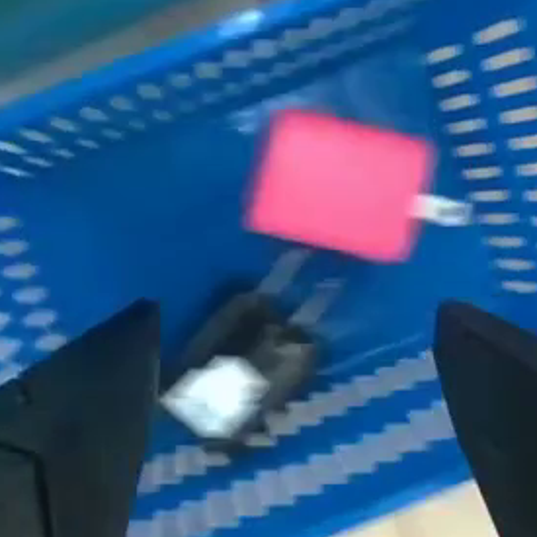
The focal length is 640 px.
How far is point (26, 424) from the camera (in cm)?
6.4
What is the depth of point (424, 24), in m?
0.179
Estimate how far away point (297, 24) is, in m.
0.138
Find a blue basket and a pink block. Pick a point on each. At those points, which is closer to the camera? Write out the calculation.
Blue basket: pixel (57, 209), depth ≈ 18.6 cm
Pink block: pixel (344, 170), depth ≈ 16.1 cm
Compare the depths: 16.1 < 18.6
Answer: pink block
